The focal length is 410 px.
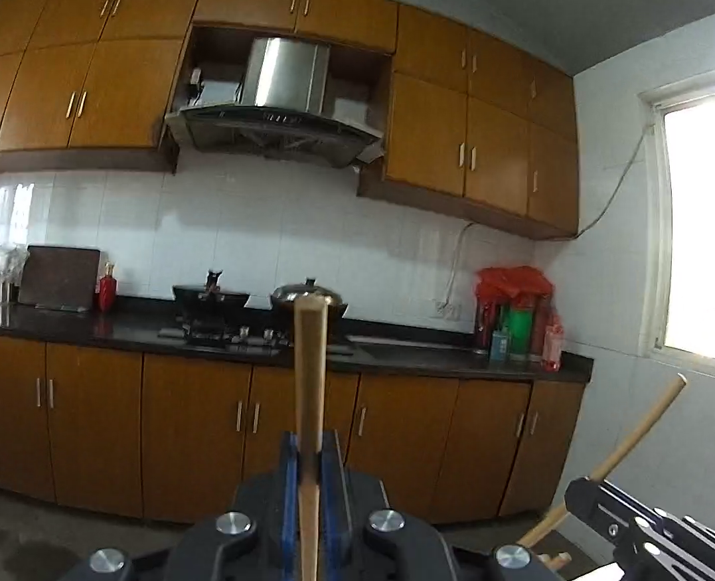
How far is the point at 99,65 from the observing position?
127.9cm

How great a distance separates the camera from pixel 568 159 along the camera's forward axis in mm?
1919

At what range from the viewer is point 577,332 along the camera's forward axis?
6.130ft

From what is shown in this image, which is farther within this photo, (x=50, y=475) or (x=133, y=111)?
(x=133, y=111)

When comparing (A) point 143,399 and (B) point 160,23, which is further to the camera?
(B) point 160,23

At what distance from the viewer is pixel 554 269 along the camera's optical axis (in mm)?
2107

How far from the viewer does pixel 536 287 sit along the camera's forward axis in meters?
2.035

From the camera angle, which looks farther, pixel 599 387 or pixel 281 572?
pixel 599 387

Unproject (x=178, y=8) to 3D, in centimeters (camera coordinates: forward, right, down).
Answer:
(135.8, -72.1, -128.5)

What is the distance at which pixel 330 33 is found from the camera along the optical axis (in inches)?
61.09

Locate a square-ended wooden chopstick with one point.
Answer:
(311,374)

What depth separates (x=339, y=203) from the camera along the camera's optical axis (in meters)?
1.965

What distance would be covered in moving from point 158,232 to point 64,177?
0.614 m

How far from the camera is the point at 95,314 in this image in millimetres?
1490

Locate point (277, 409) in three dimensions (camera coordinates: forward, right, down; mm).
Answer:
(1332, -269, 404)

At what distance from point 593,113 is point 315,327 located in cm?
240.7

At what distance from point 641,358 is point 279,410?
1531 millimetres

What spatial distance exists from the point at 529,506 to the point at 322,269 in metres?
1.560
